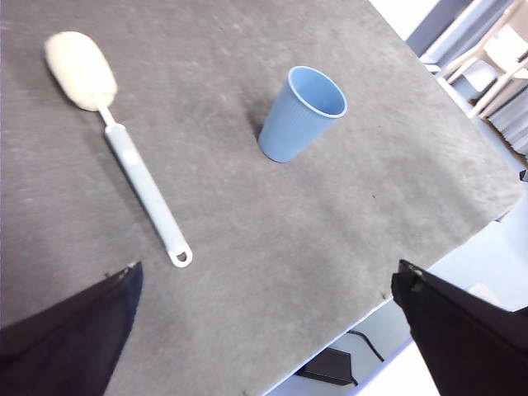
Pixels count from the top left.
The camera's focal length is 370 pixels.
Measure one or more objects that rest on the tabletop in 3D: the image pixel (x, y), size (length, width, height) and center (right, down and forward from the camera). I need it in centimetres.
white spatula: [83, 73], [26.1, 4.8, 4.8], [-13.5, -5.5, 37.8] cm

